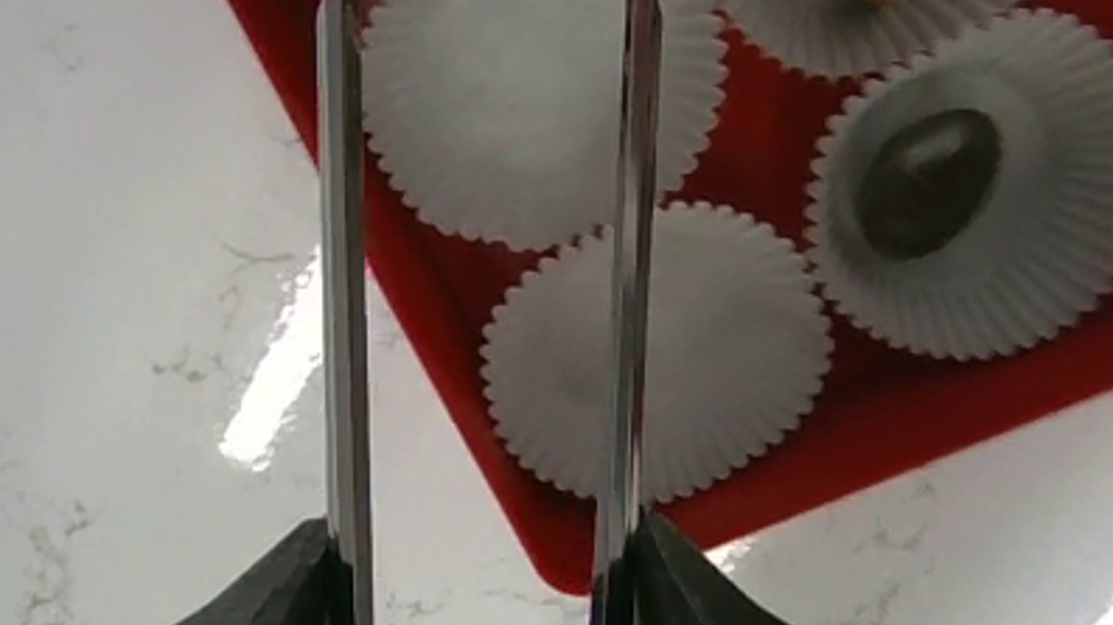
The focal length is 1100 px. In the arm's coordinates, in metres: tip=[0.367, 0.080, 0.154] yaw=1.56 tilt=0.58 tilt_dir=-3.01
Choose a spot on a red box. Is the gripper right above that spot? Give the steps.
Red box: at (926, 416)
Where the gripper would land: (533, 335)
Offset right in the picture ≈ 0.087 m
Offset up in the picture ≈ -0.012 m
Picture right, in the arm's axes = (cos(yaw), sin(yaw)) = (cos(1.56), sin(1.56)) = (0.011, 1.000)
Picture up, in the arm's axes = (-sin(yaw), cos(yaw)) = (-1.000, 0.011)
Move = offset right × picture right + offset up × picture up = 0.087 × (0.011, 1.000) + (-0.012) × (-1.000, 0.011) = (0.013, 0.087) m
Goal = tip + move = (0.367, 0.080) + (0.013, 0.087) = (0.380, 0.167) m
Length of the move = √(0.013² + 0.087²) = 0.088 m
Lined up (within 0.02 m)? 0.088 ≥ 0.02, so no
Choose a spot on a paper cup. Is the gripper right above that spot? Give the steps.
Paper cup: at (539, 79)
Where the gripper would land: (533, 335)
Offset right in the picture ≈ 0.002 m
Offset up in the picture ≈ 0.058 m
Picture right, in the arm's axes = (cos(yaw), sin(yaw)) = (cos(1.56), sin(1.56)) = (0.011, 1.000)
Picture up, in the arm's axes = (-sin(yaw), cos(yaw)) = (-1.000, 0.011)
Move = offset right × picture right + offset up × picture up = 0.002 × (0.011, 1.000) + 0.058 × (-1.000, 0.011) = (-0.058, 0.003) m
Goal = tip + move = (0.367, 0.080) + (-0.058, 0.003) = (0.309, 0.083) m
Length of the move = √((-0.058)² + 0.003²) = 0.058 m
Lined up (within 0.02 m)? 0.058 ≥ 0.02, so no
